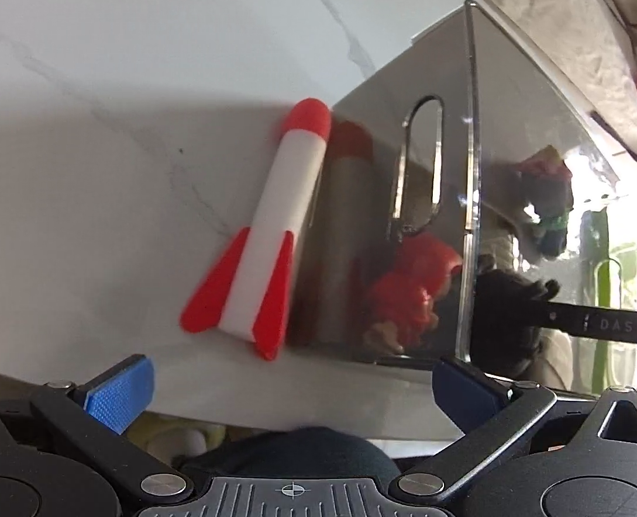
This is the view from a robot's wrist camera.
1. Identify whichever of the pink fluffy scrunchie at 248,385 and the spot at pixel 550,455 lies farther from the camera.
There isn't a pink fluffy scrunchie in this view.
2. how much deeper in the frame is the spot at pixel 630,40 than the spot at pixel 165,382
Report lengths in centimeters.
100.7 cm behind.
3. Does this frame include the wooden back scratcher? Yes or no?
No
